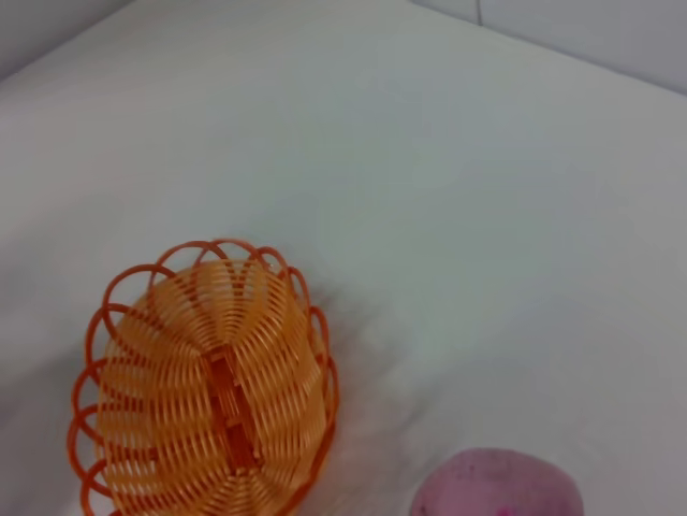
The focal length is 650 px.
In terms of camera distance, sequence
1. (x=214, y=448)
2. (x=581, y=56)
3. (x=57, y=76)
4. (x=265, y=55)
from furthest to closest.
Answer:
(x=57, y=76), (x=265, y=55), (x=581, y=56), (x=214, y=448)

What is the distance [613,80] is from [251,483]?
1.095ft

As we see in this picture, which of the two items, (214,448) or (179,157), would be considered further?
(179,157)

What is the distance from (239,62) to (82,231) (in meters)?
0.210

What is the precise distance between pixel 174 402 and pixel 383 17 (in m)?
0.383

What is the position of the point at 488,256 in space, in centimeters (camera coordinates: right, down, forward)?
(7.6, -0.2, 35.9)

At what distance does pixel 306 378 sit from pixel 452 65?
0.288 meters

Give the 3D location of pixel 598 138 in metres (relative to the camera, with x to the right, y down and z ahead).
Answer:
(0.150, -0.074, 0.397)

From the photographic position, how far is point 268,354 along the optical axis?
0.339m

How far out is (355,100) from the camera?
494 millimetres

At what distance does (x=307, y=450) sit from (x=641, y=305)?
172 millimetres

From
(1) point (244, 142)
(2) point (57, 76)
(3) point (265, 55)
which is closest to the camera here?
(1) point (244, 142)

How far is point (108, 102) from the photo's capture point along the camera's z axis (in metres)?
0.598

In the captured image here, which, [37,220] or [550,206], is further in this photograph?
[37,220]

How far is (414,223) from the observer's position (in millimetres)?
391

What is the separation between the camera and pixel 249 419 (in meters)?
0.322

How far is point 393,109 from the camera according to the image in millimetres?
474

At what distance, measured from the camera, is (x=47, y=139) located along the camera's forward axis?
1.913 feet

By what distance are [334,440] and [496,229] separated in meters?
0.150

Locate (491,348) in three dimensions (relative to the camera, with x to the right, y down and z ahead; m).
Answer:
(0.069, 0.044, 0.320)

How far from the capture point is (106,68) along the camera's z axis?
0.647 meters

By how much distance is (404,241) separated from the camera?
384mm

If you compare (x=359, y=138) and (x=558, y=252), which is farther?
(x=359, y=138)
